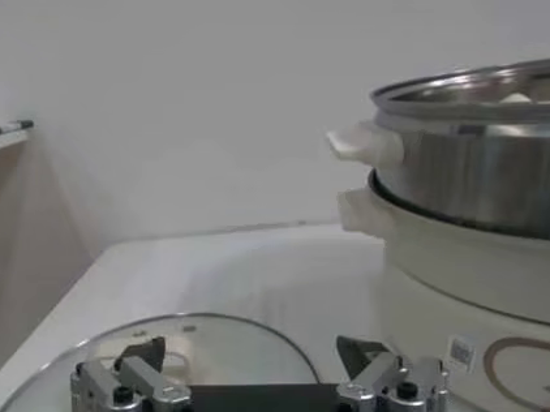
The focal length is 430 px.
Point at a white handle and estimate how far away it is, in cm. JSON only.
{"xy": [365, 144], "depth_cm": 30.5}
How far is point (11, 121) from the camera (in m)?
0.68
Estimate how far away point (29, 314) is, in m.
0.82
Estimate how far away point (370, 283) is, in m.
0.50
